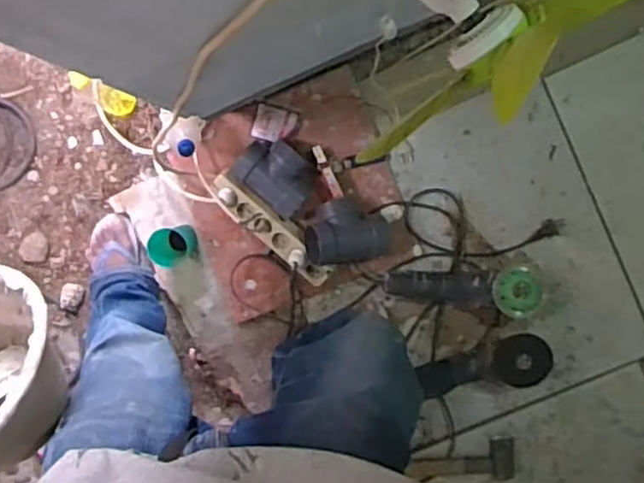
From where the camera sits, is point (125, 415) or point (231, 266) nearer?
point (125, 415)

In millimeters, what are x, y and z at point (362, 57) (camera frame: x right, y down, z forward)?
(73, -338, 1262)

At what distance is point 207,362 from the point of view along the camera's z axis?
1.43m

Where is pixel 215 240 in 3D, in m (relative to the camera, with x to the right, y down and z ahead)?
(-0.209, -0.002, 1.333)

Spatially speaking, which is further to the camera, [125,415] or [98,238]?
[98,238]

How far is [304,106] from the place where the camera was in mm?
1282

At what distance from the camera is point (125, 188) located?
137.7 cm

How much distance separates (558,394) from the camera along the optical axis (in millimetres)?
1414

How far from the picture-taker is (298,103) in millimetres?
1280

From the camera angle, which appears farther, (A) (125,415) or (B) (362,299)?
(B) (362,299)

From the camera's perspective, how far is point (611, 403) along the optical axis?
1.42m

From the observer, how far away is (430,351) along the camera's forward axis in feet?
4.53

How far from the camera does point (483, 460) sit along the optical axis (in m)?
1.37

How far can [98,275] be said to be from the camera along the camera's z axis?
1385 mm

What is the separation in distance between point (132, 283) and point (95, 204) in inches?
7.37

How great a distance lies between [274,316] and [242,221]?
0.24 metres

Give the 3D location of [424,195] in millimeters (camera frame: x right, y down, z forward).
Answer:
(196, -89, 1335)

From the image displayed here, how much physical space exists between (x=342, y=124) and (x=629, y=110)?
52.8 cm

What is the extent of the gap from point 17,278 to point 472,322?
0.88 metres

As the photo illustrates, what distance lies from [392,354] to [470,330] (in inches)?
20.13

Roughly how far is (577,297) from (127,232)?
0.90 metres
